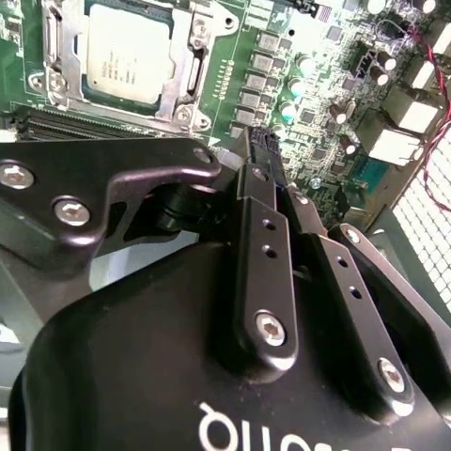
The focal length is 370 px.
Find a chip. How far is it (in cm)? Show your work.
Pixel: (268, 41)
Opposite edges: (257, 38), (278, 45)
Size in pixels = √((278 - 257)² + (45 - 38)²) = 22 px
Real size ≈ 1.1 cm
Distance = focal length × real size / size in pixels = 370 × 1.1 / 22 = 18.5 cm
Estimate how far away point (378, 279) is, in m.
0.113
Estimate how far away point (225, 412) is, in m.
0.059
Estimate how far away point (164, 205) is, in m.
0.114
